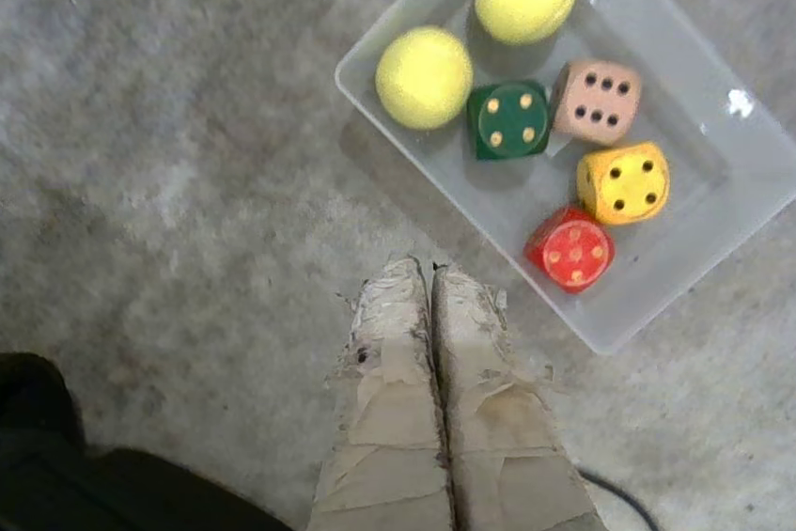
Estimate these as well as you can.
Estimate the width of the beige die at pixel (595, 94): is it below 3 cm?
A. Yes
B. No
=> B. No
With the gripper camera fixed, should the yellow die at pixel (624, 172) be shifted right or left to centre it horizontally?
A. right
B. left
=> B. left
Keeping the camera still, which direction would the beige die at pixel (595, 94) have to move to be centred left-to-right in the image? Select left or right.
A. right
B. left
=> B. left
